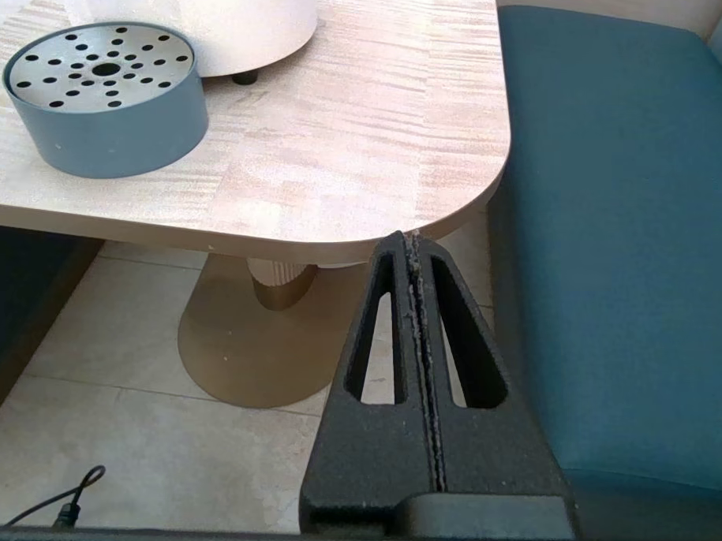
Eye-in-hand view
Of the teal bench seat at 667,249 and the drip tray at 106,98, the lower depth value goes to the drip tray.
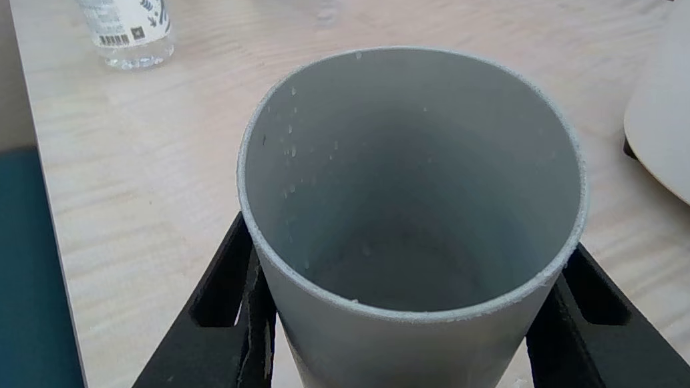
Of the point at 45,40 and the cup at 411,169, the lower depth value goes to the cup at 411,169.
